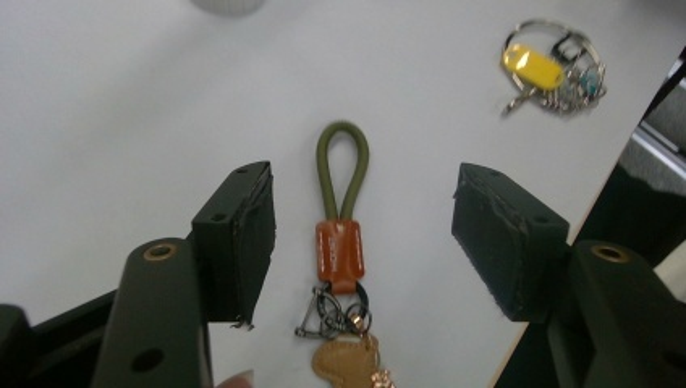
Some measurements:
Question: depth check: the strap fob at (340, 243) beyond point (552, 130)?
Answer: No

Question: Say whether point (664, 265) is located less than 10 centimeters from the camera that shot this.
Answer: No

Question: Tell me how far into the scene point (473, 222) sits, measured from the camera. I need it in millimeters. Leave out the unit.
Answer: 101

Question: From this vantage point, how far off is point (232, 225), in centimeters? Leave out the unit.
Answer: 7.7

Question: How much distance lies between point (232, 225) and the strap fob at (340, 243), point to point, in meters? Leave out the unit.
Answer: 0.119

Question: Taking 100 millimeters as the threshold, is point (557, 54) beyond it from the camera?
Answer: Yes

